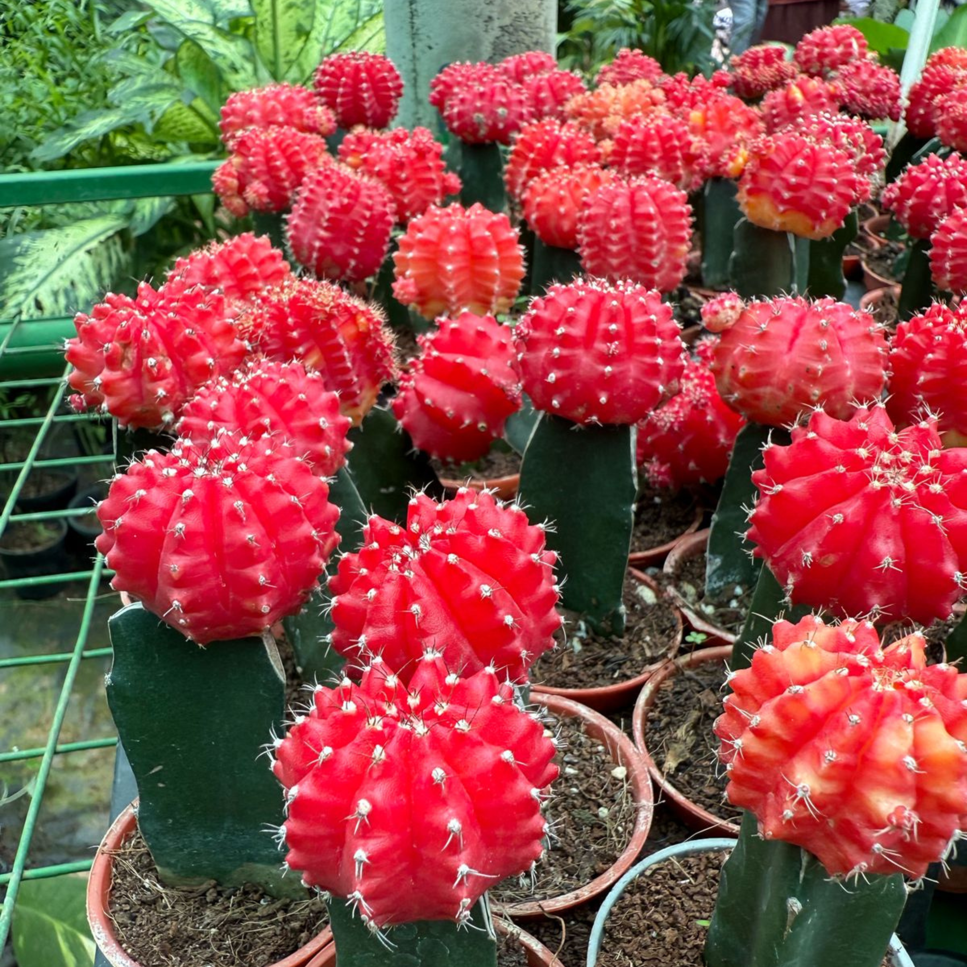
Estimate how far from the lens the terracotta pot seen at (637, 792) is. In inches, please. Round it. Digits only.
14
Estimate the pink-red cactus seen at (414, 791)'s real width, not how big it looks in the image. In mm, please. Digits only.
46
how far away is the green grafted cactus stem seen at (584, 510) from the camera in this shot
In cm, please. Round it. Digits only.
38
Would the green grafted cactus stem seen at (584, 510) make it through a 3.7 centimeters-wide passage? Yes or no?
yes
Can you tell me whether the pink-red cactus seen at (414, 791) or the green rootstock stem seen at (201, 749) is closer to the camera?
pink-red cactus
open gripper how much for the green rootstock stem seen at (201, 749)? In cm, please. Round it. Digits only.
3
